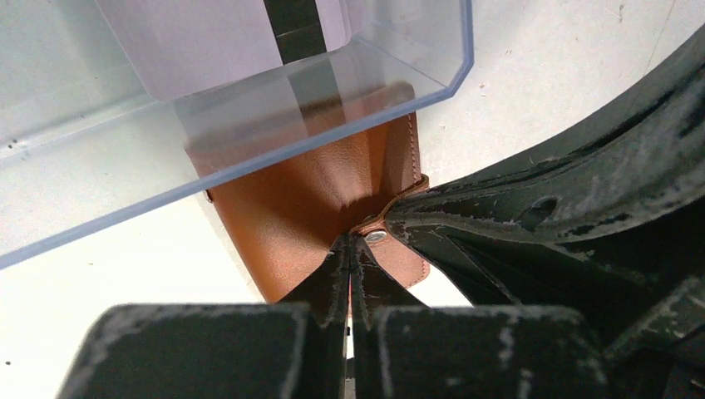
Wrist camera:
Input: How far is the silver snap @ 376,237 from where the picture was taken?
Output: 156 mm
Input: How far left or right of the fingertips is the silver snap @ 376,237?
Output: right 11 mm
